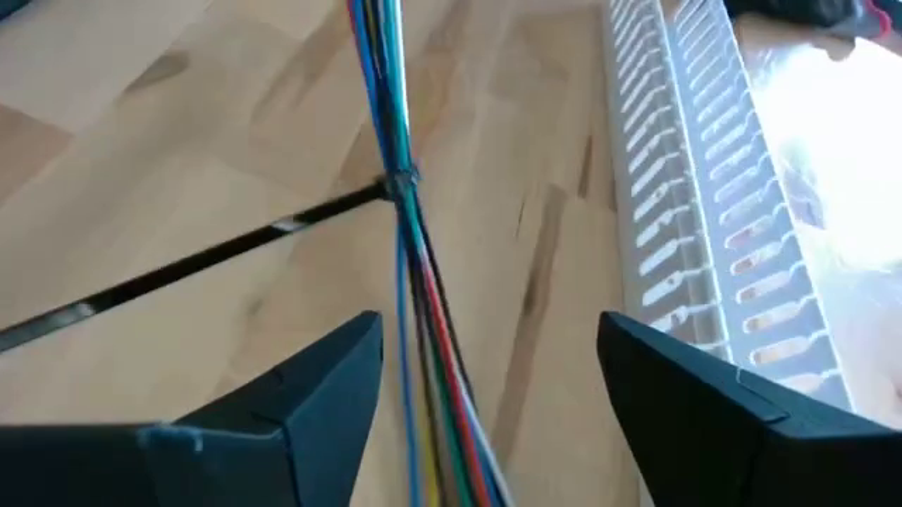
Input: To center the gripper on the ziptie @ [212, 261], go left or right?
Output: left
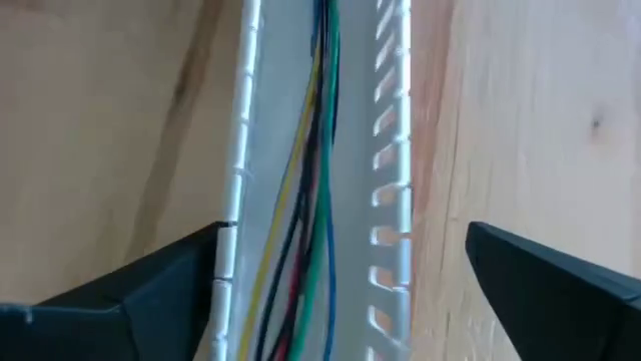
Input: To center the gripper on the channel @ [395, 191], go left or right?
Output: right
